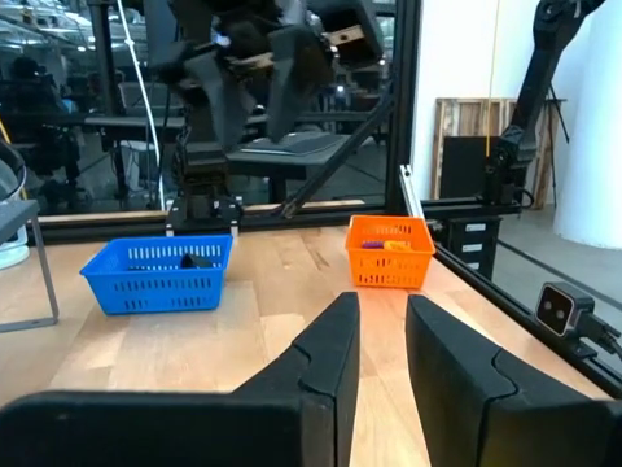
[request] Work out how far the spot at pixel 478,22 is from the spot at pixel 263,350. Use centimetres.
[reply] 269.3 cm
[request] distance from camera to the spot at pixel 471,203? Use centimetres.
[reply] 83.9 cm
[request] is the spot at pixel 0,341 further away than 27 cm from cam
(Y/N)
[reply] Y
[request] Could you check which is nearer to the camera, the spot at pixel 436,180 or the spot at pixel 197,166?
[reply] the spot at pixel 197,166
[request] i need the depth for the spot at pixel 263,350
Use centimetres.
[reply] 40.4 cm
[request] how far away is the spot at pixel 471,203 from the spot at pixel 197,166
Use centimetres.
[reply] 53.3 cm
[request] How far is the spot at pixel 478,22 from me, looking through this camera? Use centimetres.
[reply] 246.0 cm
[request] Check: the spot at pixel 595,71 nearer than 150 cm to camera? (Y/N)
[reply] N
